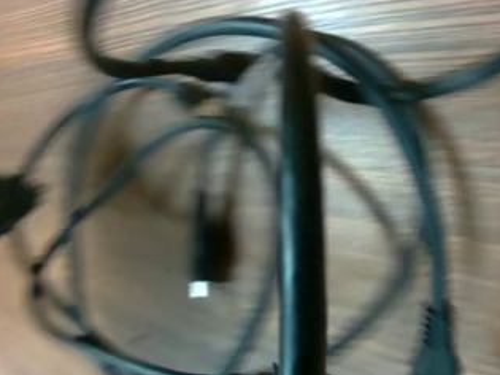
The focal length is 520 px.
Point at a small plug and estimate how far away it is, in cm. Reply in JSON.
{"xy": [437, 363], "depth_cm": 18.1}
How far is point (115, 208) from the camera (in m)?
0.307
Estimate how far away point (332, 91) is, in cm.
20.9
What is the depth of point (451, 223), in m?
0.184
